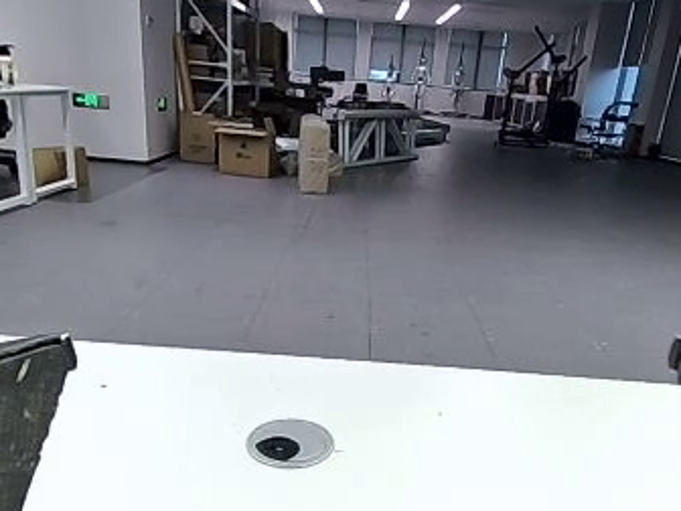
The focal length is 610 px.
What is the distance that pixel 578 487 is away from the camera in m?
0.368

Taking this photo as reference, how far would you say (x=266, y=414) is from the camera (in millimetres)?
436

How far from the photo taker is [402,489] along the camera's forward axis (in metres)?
0.360

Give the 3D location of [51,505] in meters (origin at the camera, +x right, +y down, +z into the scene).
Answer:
(-0.159, 0.138, 0.338)

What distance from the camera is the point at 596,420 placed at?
44.6 centimetres

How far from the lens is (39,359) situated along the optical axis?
8.8 centimetres

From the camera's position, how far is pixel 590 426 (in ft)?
1.431

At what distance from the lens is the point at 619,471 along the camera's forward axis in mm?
385

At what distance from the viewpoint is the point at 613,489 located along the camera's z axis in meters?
0.368

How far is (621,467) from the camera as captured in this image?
390mm

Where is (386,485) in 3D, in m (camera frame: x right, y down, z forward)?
(0.028, 0.141, 0.364)
